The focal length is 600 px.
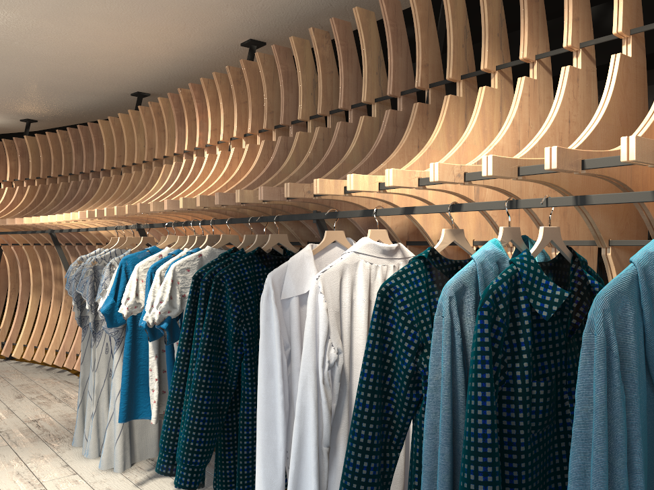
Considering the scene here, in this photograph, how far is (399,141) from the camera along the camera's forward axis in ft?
9.62

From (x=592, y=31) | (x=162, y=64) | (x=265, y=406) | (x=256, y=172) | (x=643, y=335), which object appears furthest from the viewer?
(x=162, y=64)

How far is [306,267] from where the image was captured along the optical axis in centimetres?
217

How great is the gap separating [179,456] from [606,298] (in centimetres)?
176

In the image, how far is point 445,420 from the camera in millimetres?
1473

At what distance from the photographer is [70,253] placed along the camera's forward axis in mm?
6096

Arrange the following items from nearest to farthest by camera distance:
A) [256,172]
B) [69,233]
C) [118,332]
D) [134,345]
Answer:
[134,345] → [118,332] → [256,172] → [69,233]

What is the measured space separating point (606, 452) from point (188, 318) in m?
1.75

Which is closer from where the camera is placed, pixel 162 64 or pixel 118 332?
pixel 118 332

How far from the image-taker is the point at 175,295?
8.88 feet

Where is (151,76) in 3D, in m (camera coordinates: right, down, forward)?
(-1.54, -1.48, 5.19)

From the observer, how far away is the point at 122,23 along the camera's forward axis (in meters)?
3.93

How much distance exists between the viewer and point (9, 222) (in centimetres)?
543

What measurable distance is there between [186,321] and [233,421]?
470mm

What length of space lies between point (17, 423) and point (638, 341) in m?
4.43

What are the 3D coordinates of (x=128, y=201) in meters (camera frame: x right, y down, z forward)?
(-1.63, -0.35, 4.90)

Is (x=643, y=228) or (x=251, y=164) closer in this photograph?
(x=643, y=228)

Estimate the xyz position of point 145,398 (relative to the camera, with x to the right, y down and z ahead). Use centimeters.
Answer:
(-98, 83, 323)

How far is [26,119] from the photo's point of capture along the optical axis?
6916mm

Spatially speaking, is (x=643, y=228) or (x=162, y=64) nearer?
(x=643, y=228)

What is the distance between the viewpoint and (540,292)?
1497mm

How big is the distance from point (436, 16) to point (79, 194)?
3.86 m

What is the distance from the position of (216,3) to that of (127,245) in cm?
160
